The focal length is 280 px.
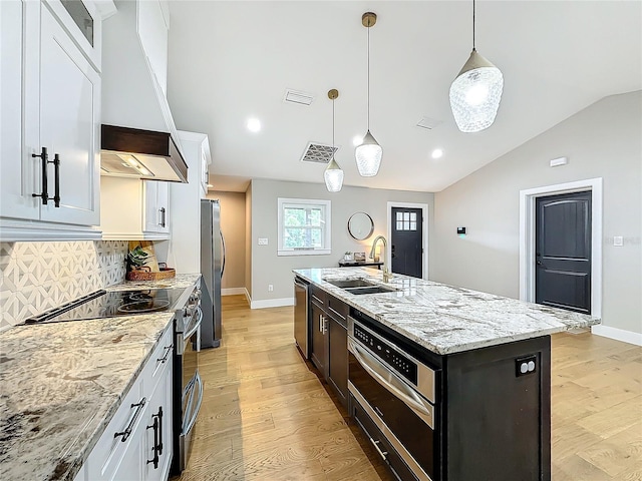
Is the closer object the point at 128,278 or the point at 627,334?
the point at 128,278

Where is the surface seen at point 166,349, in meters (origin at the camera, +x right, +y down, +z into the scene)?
(-0.76, 0.53, 1.37)

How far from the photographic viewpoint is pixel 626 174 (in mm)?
3459

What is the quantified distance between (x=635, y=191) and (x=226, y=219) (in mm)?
6594

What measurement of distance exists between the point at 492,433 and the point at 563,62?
3926 mm

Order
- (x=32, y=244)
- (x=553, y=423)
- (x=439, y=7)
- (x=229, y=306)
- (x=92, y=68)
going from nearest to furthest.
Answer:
(x=92, y=68) < (x=32, y=244) < (x=553, y=423) < (x=439, y=7) < (x=229, y=306)

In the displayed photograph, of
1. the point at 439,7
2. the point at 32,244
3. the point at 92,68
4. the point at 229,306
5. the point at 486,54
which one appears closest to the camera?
the point at 92,68

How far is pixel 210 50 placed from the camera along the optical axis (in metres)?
2.68

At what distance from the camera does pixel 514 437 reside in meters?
1.23

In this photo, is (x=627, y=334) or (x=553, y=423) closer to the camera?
(x=553, y=423)

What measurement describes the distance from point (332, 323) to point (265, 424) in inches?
32.9

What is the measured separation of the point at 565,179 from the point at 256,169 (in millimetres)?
4756

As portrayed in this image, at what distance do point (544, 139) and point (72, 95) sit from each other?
5648 millimetres

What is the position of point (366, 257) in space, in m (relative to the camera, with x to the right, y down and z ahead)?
(0.95, 0.35, 5.83)

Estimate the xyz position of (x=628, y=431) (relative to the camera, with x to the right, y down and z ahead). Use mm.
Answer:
(2068, 1285, 1876)

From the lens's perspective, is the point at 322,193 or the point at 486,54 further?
the point at 322,193

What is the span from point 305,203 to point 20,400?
16.2 ft

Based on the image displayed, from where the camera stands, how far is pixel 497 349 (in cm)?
118

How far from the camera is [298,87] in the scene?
125 inches

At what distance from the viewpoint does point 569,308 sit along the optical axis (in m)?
4.07

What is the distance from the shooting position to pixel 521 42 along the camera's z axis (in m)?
2.84

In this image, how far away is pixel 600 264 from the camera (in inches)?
144

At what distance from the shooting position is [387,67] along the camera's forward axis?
3.01 m
